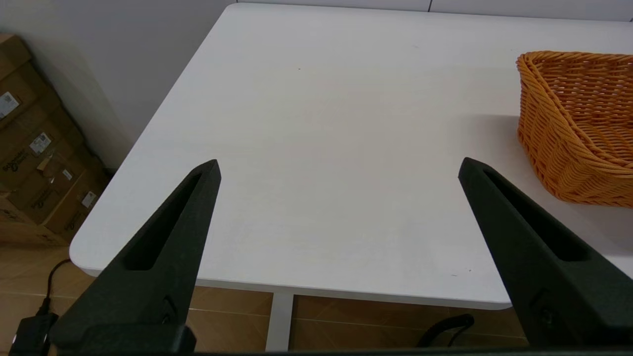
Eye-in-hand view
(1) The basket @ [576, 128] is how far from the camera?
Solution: Roughly 27.5 cm
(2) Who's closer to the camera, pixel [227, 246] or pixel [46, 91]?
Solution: Pixel [227, 246]
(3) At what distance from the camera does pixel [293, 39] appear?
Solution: Roughly 55.4 cm
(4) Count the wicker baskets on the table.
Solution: one
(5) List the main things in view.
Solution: white table, wicker basket, cardboard boxes, black cables, gripper fingers
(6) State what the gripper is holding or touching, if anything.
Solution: The gripper isn't holding or touching anything.
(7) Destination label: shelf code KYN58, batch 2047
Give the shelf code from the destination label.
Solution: KYN58
